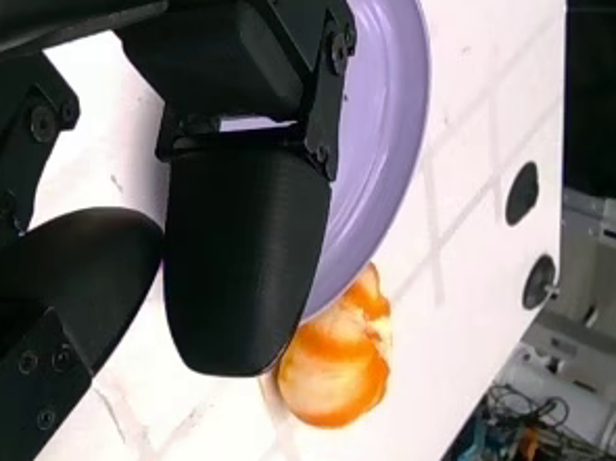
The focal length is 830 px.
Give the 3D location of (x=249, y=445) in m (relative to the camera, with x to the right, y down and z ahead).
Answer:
(-0.036, 0.129, 0.503)

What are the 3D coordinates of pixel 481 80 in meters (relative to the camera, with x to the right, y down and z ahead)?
(0.121, -0.107, 0.594)

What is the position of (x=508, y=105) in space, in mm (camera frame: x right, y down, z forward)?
(152, -96, 645)

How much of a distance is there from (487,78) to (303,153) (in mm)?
493

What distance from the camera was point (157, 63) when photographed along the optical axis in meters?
0.13

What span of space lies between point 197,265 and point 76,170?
0.20m

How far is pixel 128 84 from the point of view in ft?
1.07

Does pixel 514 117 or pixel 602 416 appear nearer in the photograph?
pixel 514 117

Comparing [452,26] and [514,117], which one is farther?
[514,117]

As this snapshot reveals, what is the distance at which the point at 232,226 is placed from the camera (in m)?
0.13

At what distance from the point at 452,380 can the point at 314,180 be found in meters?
0.63

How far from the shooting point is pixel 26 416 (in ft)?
0.35

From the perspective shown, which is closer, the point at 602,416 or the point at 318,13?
the point at 318,13

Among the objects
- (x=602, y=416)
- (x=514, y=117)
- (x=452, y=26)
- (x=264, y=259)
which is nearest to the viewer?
(x=264, y=259)

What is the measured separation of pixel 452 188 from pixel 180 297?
49.9cm

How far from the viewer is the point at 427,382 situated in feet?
2.31

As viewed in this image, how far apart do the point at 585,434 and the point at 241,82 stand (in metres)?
2.90

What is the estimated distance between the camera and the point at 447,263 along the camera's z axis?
0.65 m

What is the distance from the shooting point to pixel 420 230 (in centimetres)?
59.5

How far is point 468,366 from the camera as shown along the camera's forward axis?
0.77 metres

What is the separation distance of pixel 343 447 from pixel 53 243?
0.52m

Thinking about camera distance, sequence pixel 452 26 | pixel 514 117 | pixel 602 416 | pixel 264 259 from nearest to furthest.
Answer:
1. pixel 264 259
2. pixel 452 26
3. pixel 514 117
4. pixel 602 416

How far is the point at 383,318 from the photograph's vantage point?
548mm
